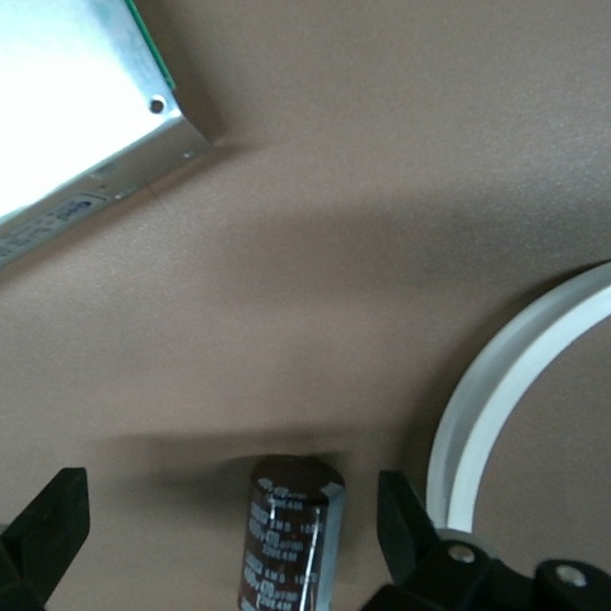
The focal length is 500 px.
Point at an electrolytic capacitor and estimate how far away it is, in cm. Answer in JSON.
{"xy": [288, 536], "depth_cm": 14.4}
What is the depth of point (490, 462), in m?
0.16
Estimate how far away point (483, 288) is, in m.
0.16
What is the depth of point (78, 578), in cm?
18.3
